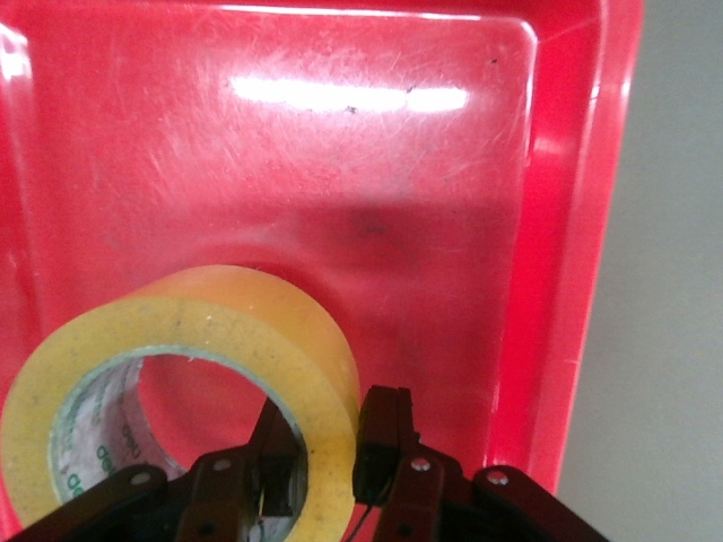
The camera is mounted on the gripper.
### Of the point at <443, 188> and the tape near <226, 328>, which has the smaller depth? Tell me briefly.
The nearer one is the tape near <226, 328>.

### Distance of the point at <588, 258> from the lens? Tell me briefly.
It's roughly 0.165 metres from the lens.

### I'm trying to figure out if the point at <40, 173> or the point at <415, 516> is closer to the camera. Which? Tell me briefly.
It's the point at <415, 516>.

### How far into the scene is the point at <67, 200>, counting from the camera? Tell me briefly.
About 0.191 metres.

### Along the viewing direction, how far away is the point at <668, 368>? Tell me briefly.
About 0.207 metres.

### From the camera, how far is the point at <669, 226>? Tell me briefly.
The point at <669, 226> sits about 0.190 metres away.

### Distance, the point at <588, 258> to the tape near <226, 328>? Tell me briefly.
That's roughly 0.132 metres.

